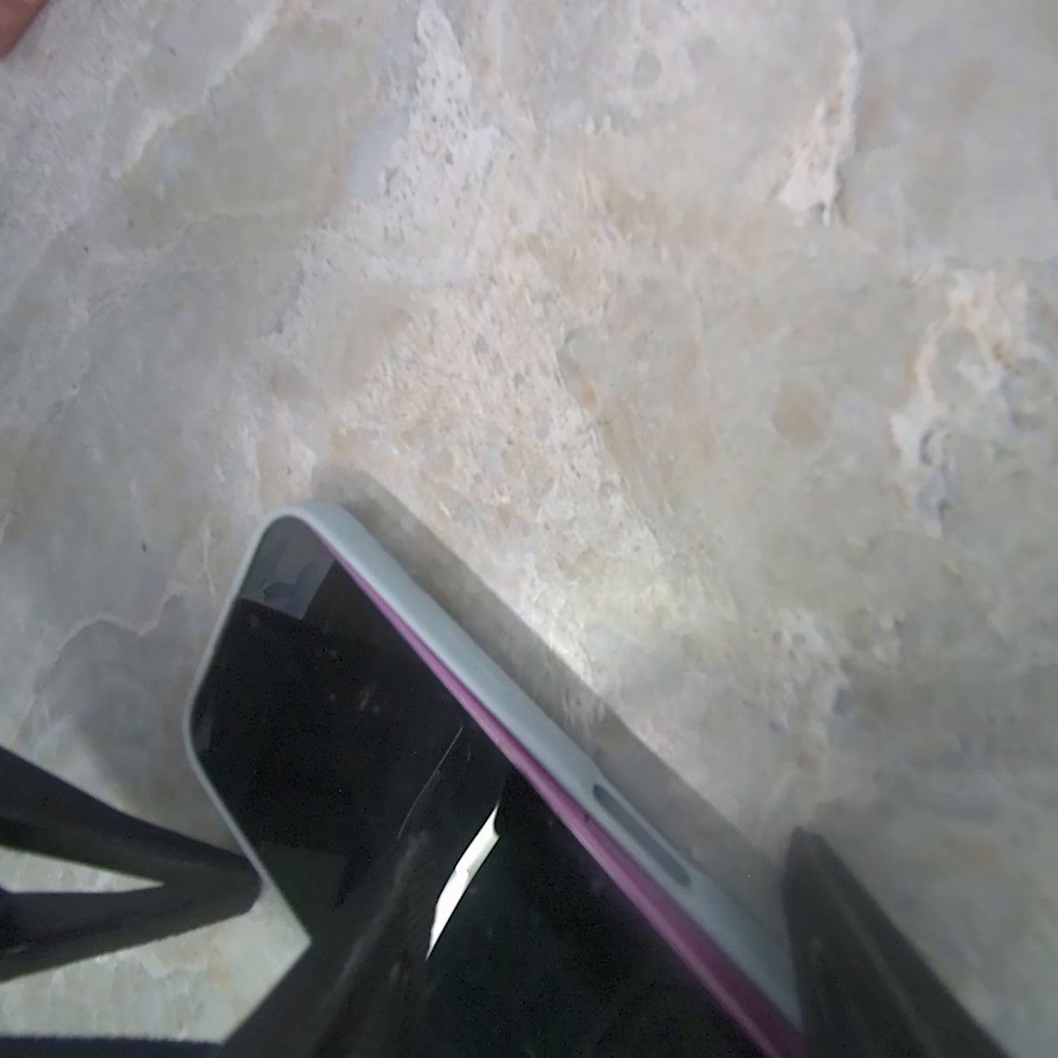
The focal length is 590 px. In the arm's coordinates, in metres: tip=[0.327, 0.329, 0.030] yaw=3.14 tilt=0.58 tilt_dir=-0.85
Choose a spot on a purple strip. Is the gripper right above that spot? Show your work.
Purple strip: pixel (539, 777)
Spot straight below the gripper: (618, 846)
Offset right in the image ~ -0.015 m
Offset up in the image ~ 0.009 m
Image right, in the arm's axes = (cos(yaw), sin(yaw)) = (cos(3.14), sin(3.14)) = (-1.000, 0.002)
Image up, in the arm's axes = (-sin(yaw), cos(yaw)) = (-0.002, -1.000)
Move = offset right * image right + offset up * image up = -0.015 * (-1.000, 0.002) + 0.009 * (-0.002, -1.000) = (0.015, -0.009) m
Goal = tip + move = (0.327, 0.329) + (0.015, -0.009) = (0.342, 0.320) m
Distance to move = sqrt(0.015**2 + (-0.009)**2) = 0.017 m
Lined up (within 0.02 m)? 0.017 < 0.02, so yes
